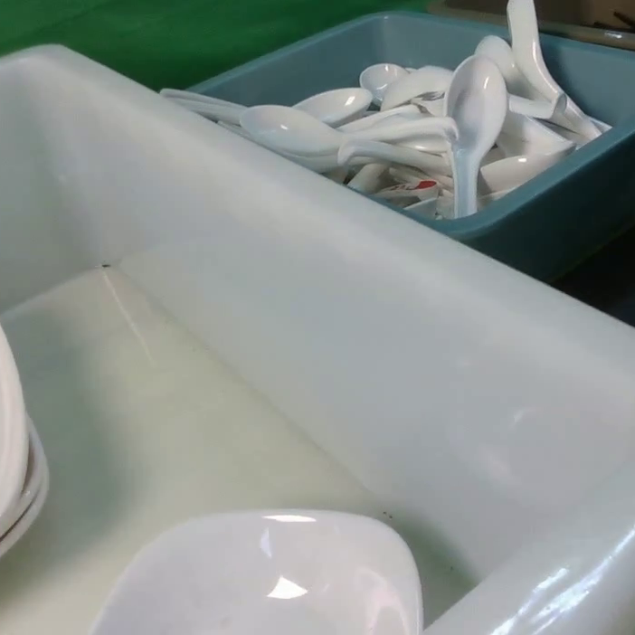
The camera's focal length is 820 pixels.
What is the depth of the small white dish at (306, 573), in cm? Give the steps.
Real size ~ 11.6 cm
Edges: (124, 572), (416, 572)
Size in pixels = 416 - 124 = 292 px
Depth = focal length * real size / size in pixels = 820 * 11.6 / 292 = 32.6 cm
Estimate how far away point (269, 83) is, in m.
0.610
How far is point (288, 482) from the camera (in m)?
0.386
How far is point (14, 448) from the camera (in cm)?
37.9
